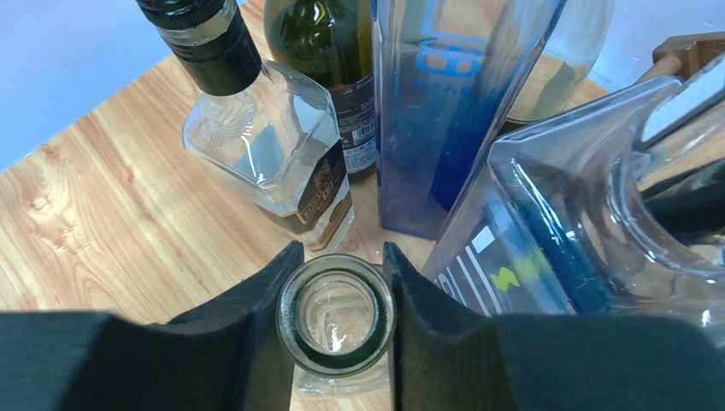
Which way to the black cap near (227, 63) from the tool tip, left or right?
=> left
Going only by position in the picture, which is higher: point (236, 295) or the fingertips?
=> The fingertips
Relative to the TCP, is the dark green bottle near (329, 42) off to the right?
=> No
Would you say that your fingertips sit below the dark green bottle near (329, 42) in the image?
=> Yes
